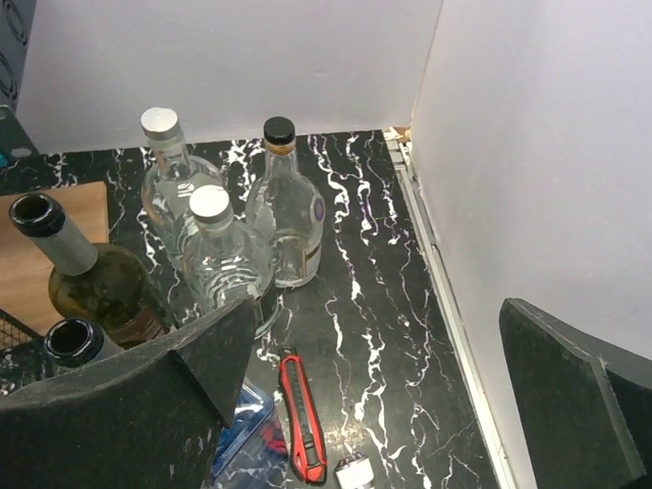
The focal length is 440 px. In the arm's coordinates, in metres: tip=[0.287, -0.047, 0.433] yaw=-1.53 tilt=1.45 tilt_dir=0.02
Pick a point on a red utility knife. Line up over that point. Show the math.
Red utility knife: pixel (308, 458)
Going straight down, the gripper lands at: (331, 466)
Error right in the picture ≈ -0.027 m
Error up in the picture ≈ 0.005 m
Picture right, in the arm's axes = (cos(yaw), sin(yaw)) = (cos(-1.53), sin(-1.53)) = (0.041, -0.999)
Picture up, in the arm's axes = (-sin(yaw), cos(yaw)) = (0.999, 0.041)
Move = error right × picture right + error up × picture up = -0.027 × (0.041, -0.999) + 0.005 × (0.999, 0.041) = (0.004, 0.027) m
Target = tip + move = (0.287, -0.047) + (0.004, 0.027) = (0.291, -0.020) m
Length of the move = √(0.004² + 0.027²) = 0.027 m
Lined up before the move (within 0.02 m)? 0.027 ≥ 0.02, so no
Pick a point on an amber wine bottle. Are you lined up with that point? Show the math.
Amber wine bottle: pixel (101, 289)
Going straight down, the gripper lands at: (331, 466)
Error right in the picture ≈ -0.202 m
Error up in the picture ≈ 0.106 m
Picture right, in the arm's axes = (cos(yaw), sin(yaw)) = (cos(-1.53), sin(-1.53)) = (0.041, -0.999)
Picture up, in the arm's axes = (-sin(yaw), cos(yaw)) = (0.999, 0.041)
Move = error right × picture right + error up × picture up = -0.202 × (0.041, -0.999) + 0.106 × (0.999, 0.041) = (0.098, 0.206) m
Target = tip + move = (0.287, -0.047) + (0.098, 0.206) = (0.385, 0.159) m
Length of the move = √(0.098² + 0.206²) = 0.228 m
Lined up (within 0.02 m)? 0.228 ≥ 0.02, so no
